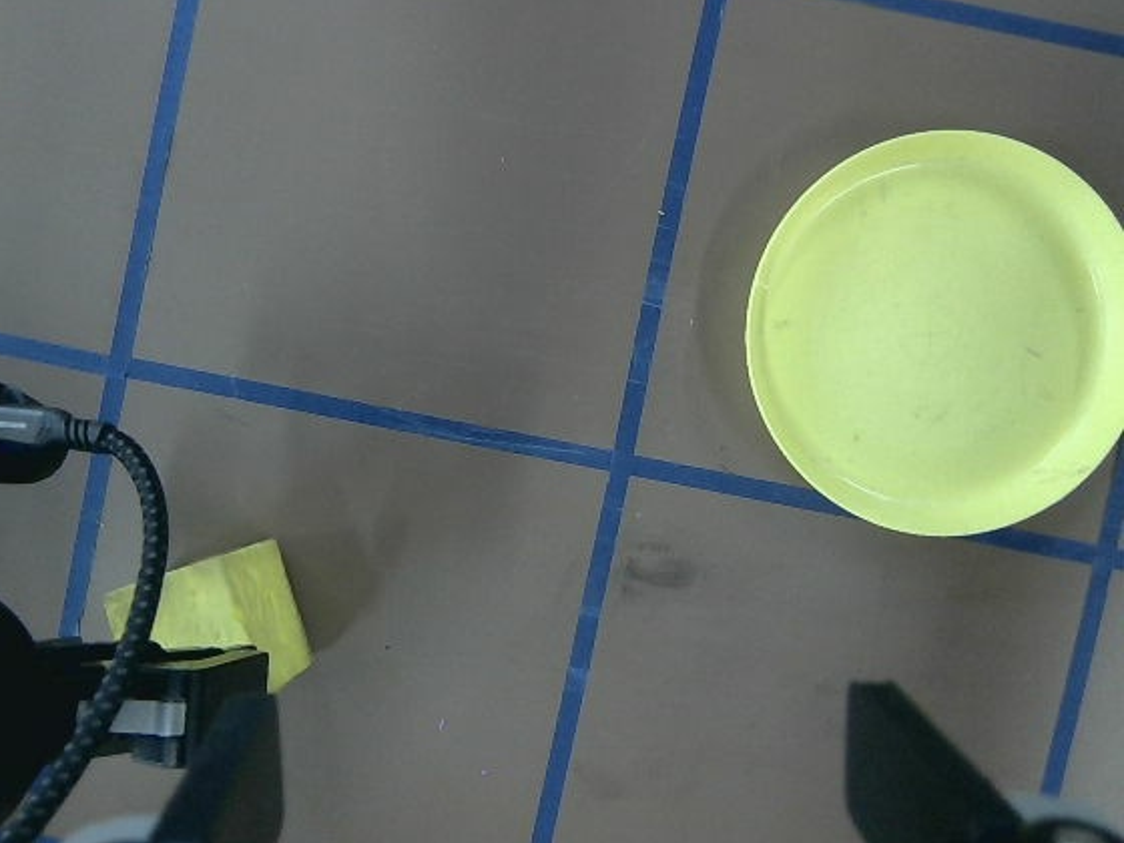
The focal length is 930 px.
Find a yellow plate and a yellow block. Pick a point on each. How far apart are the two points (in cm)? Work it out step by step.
Yellow plate: at (934, 332), depth ~ 43.7 cm
Yellow block: at (229, 599), depth ~ 38.4 cm
Gap across the image ~ 33.6 cm
Depth gap = 43.7 - 38.4 = 5.3 cm
Total distance = sqrt(gap across the image**2 + depth gap**2) = sqrt(33.6**2 + 5.3**2) = 34.0 cm
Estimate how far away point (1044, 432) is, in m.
0.439
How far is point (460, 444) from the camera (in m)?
0.443
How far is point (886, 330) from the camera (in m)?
0.437
